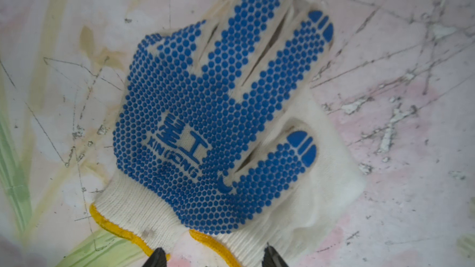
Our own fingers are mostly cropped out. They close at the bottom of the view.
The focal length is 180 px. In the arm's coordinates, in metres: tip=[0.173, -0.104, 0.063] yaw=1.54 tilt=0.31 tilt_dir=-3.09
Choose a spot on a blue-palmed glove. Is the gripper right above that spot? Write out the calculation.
Blue-palmed glove: at (222, 139)
Going straight down, the gripper lands at: (215, 226)
Gap right in the image ≈ 0.004 m
Gap up in the image ≈ 0.056 m
Image right, in the arm's axes = (cos(yaw), sin(yaw)) = (cos(1.54), sin(1.54)) = (0.031, 1.000)
Image up, in the arm's axes = (-sin(yaw), cos(yaw)) = (-1.000, 0.031)
Move = gap right · image right + gap up · image up = 0.004 · (0.031, 1.000) + 0.056 · (-1.000, 0.031) = (-0.056, 0.006) m
Goal = tip + move = (0.173, -0.104) + (-0.056, 0.006) = (0.117, -0.098) m
Distance to move = √((-0.056)² + 0.006²) = 0.056 m
Lined up (within 0.02 m)? 0.056 ≥ 0.02, so no
